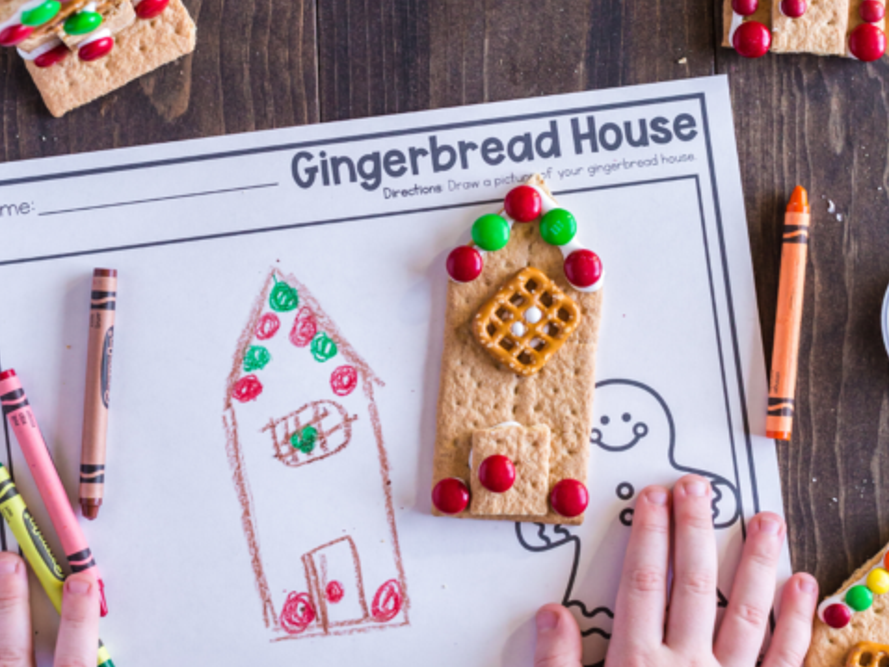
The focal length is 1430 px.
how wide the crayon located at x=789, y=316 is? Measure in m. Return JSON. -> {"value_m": 0.009}
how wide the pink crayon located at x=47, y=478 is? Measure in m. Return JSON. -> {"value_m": 0.008}
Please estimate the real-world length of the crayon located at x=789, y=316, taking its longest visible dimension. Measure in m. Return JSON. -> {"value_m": 0.089}
